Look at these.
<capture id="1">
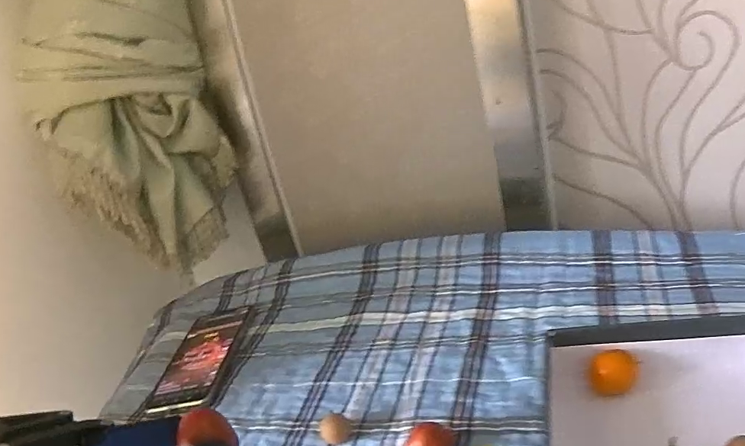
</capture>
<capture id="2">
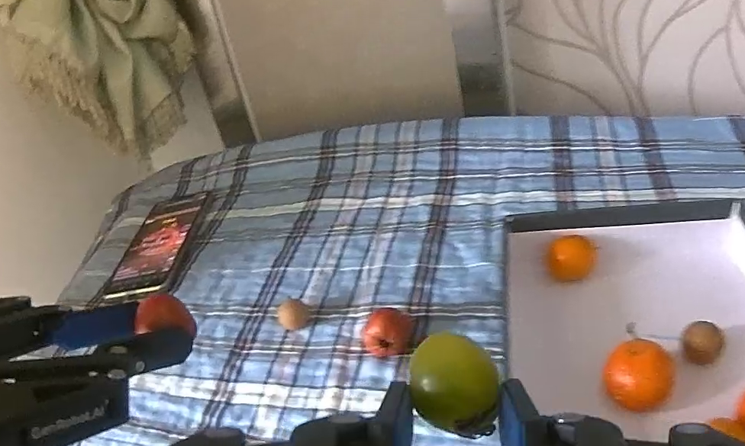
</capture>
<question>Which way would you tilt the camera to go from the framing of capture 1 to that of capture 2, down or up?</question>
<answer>Down</answer>
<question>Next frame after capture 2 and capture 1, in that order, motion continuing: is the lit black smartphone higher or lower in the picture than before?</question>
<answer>Lower</answer>
